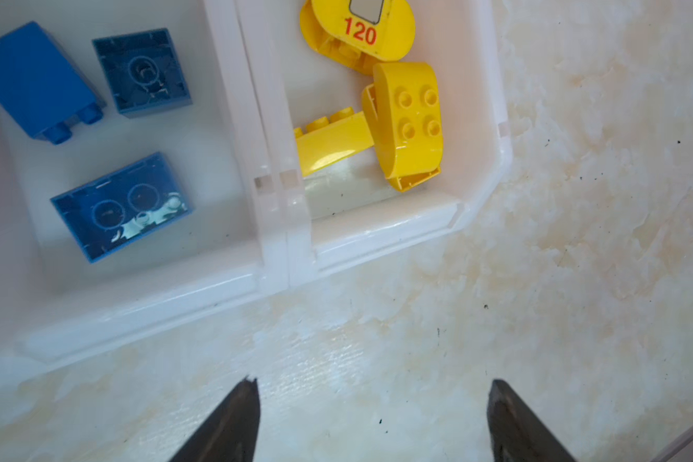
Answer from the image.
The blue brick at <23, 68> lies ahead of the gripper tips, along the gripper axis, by 0.103 m.
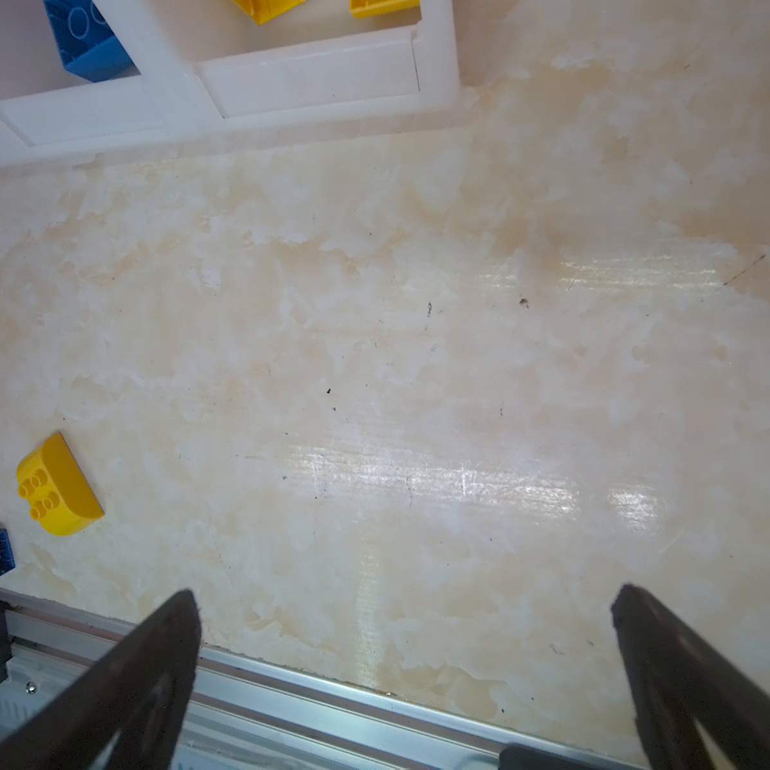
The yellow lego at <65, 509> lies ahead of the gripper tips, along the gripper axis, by 0.159 m.
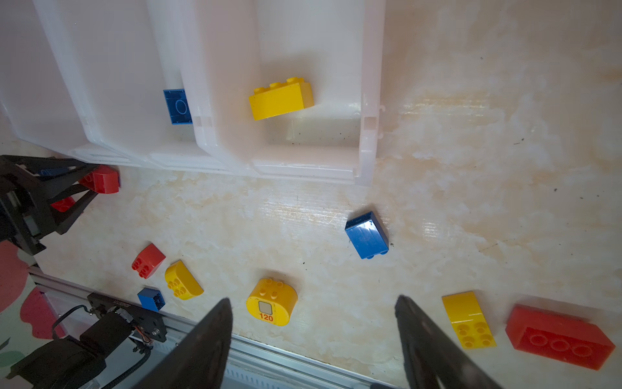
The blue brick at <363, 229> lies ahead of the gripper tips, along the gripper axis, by 0.118 m.
